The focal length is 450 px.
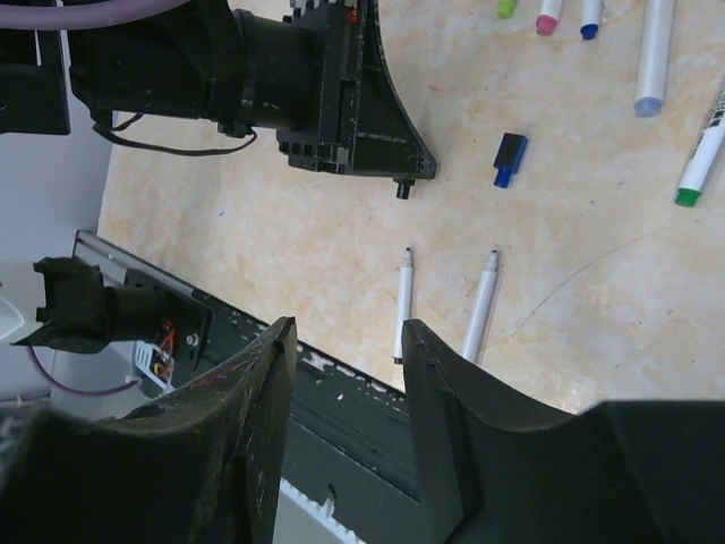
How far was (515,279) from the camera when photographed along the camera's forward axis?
28.1cm

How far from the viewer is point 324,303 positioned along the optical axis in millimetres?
379

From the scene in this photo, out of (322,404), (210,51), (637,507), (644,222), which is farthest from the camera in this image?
(322,404)

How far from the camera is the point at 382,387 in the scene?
33.7 cm

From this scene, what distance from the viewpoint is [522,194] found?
28.3 centimetres

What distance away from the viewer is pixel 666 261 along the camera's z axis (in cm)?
23.3

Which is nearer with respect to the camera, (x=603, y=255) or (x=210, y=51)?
(x=210, y=51)

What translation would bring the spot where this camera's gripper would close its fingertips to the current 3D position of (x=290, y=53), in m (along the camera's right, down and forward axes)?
(-0.034, -0.135, 0.080)

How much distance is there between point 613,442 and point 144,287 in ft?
1.961

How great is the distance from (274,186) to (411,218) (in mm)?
162

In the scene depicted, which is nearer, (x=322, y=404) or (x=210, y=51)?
(x=210, y=51)

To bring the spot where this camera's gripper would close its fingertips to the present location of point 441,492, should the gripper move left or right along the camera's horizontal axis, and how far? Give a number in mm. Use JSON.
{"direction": "right", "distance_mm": 19}

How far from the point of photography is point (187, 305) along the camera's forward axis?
492 mm

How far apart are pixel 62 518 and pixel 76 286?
475mm

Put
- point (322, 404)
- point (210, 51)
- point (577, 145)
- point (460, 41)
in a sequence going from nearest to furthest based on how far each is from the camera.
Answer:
1. point (210, 51)
2. point (577, 145)
3. point (460, 41)
4. point (322, 404)

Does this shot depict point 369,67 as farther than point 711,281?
Yes

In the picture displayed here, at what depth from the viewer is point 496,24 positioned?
301mm

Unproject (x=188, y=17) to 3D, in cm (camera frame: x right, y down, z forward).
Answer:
(-7.9, -11.7, 19.8)

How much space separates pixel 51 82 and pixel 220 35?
0.074 metres

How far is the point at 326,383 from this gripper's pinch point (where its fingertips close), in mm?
232

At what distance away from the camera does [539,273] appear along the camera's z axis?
27.3 cm

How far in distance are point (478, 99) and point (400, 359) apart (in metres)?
0.191

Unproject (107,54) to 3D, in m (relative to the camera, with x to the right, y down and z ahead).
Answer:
(-0.112, -0.097, 0.192)

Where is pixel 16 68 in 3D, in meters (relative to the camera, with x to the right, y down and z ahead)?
(-0.135, -0.081, 0.171)

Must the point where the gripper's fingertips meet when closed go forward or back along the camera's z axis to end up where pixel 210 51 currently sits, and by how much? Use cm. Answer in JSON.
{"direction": "forward", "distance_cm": 5.9}

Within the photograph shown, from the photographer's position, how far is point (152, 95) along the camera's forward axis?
8.28 inches

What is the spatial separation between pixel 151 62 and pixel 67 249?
64.9 cm
